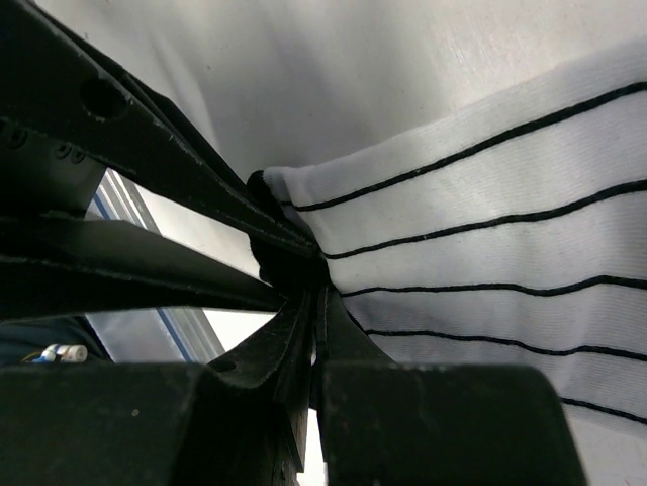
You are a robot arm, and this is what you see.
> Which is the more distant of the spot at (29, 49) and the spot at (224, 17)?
Looks like the spot at (224, 17).
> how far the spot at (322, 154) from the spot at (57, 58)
I get 73 mm.
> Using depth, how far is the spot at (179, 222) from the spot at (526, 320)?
Somewhere around 193 mm.
